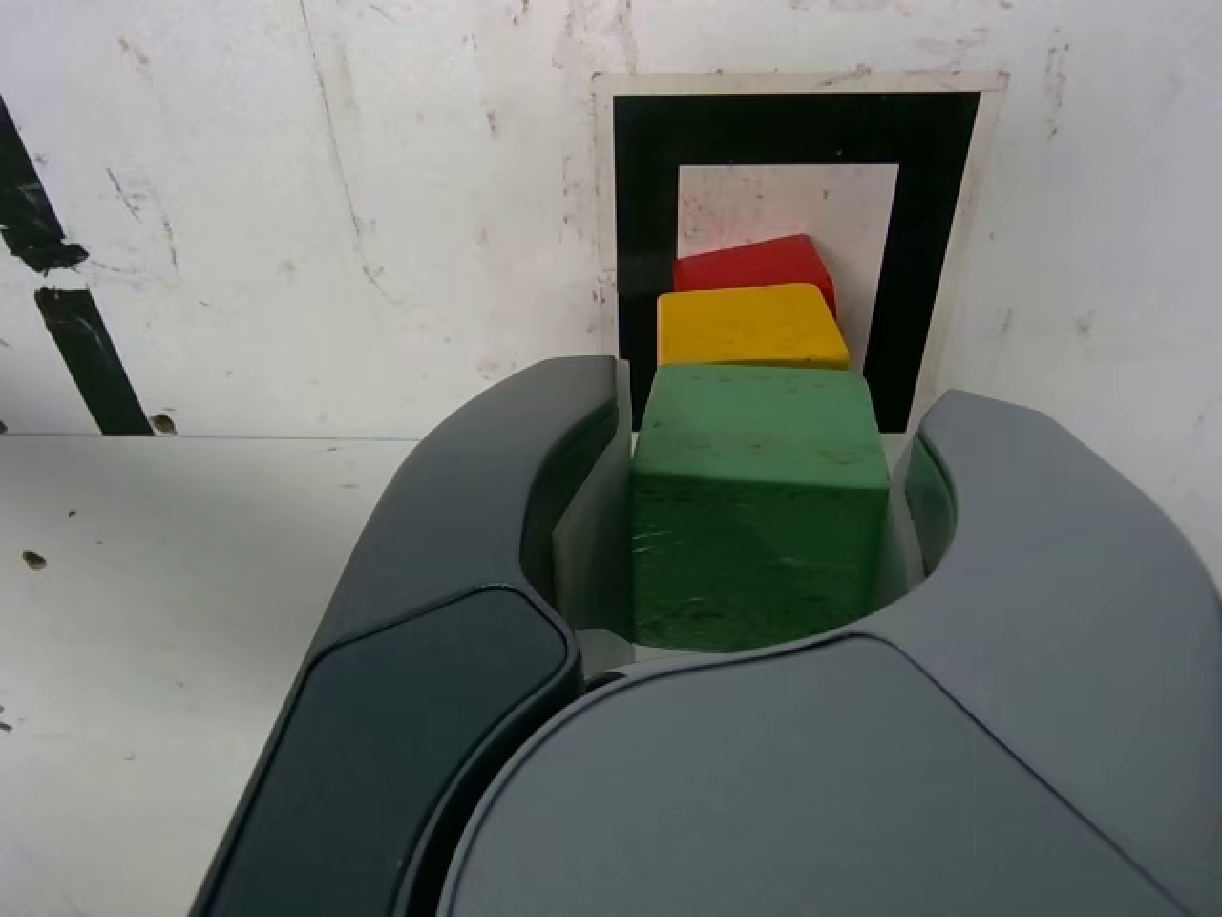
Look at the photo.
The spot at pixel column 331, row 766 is 0.184m above the table.
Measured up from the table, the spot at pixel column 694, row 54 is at 0.000m.
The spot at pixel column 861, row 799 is 0.189m above the table.
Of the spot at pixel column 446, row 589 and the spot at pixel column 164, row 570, the spot at pixel column 164, row 570 is lower.
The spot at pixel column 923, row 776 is 0.187m above the table.
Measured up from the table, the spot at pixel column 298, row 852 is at 0.191m.
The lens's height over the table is 0.220m.
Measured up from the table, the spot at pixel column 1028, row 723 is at 0.183m.
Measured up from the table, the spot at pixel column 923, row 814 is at 0.190m.
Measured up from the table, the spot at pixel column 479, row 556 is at 0.161m.
